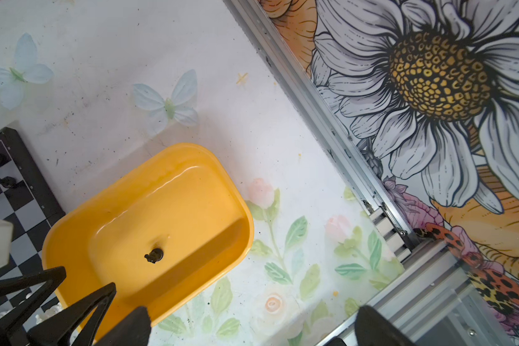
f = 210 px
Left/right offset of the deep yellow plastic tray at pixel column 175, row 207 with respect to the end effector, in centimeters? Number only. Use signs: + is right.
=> -11.5
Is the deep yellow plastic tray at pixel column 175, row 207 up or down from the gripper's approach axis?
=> down
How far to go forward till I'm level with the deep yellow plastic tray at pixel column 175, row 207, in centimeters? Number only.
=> 22.3
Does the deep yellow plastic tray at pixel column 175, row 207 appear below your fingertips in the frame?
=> no
